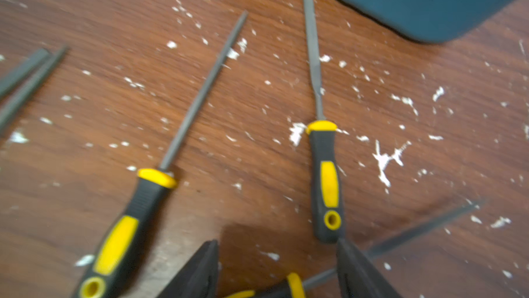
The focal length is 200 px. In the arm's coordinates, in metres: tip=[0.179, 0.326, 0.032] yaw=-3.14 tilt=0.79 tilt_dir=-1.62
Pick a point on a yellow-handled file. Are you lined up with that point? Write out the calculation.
Yellow-handled file: at (265, 297)
Going straight down, the gripper lands at: (265, 247)
Offset right in the image ≈ 0.000 m
Offset up in the image ≈ -0.020 m
Image right, in the arm's axes = (cos(yaw), sin(yaw)) = (cos(-3.14), sin(-3.14)) = (-1.000, -0.002)
Image up, in the arm's axes = (-sin(yaw), cos(yaw)) = (0.002, -1.000)
Move = offset right * image right + offset up * image up = 0.000 * (-1.000, -0.002) + (-0.020) * (0.002, -1.000) = (0.000, 0.020) m
Target = tip + move = (0.179, 0.326) + (0.000, 0.020) = (0.179, 0.346) m
Length of the move = sqrt(0.000^2 + 0.020^2) = 0.02000 m
Lined up (within 0.02 m)? 0.02000 >= 0.02, so no
